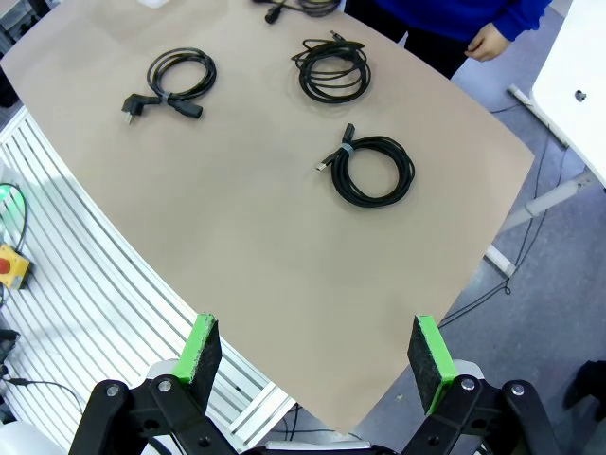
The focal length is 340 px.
Comparing the spot at (x=299, y=329) and the spot at (x=590, y=309), the more distant object is the spot at (x=590, y=309).
The range from the camera to the spot at (x=63, y=307) is 0.6 metres.
Between the spot at (x=294, y=181) and the spot at (x=551, y=147), the nearer to the camera turns out to be the spot at (x=294, y=181).
Looking at the spot at (x=483, y=82) and the spot at (x=583, y=366), the one further back is the spot at (x=483, y=82).
The spot at (x=294, y=181) and the spot at (x=483, y=82) are 1.8 metres apart.
The spot at (x=299, y=329) and the spot at (x=551, y=147) are 2.0 metres apart.
